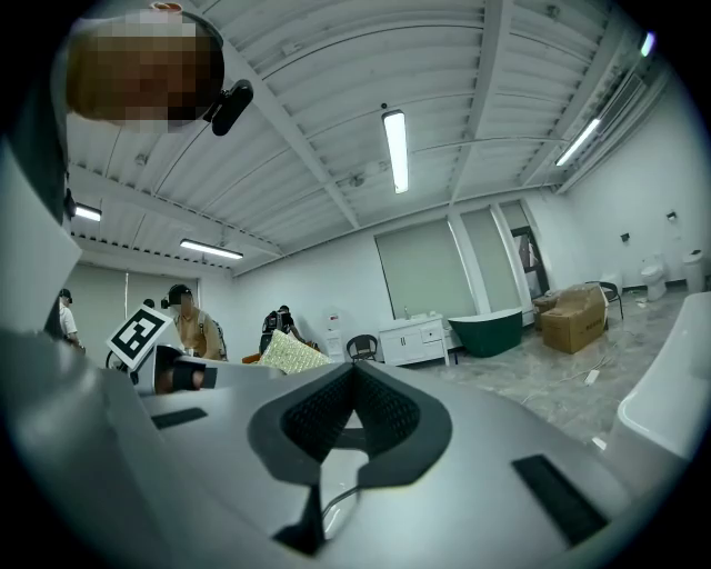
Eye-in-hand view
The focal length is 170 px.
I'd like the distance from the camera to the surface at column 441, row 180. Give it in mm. 2474 mm
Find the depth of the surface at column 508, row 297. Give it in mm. 2556 mm
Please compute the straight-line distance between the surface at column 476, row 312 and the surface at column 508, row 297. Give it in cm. 75.5 cm
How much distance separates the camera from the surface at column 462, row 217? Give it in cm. 300.1 cm
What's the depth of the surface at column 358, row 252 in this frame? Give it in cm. 348.9 cm
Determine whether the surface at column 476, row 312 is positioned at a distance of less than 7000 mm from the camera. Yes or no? yes
